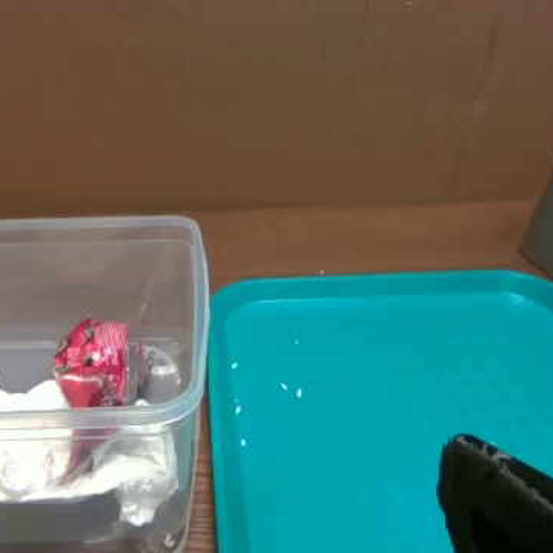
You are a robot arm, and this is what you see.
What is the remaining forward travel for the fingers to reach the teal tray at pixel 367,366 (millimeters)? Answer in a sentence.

Along where the gripper points, the separation between its tips and the teal tray at pixel 367,366 is 223 mm.

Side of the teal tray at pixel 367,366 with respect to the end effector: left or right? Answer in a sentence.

To center on the teal tray at pixel 367,366, the arm must translate right.

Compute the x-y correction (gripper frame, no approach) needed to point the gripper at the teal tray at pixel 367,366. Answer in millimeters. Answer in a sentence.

The in-plane displacement from the gripper axis to the teal tray at pixel 367,366 amounts to 117 mm to the right and 142 mm down.

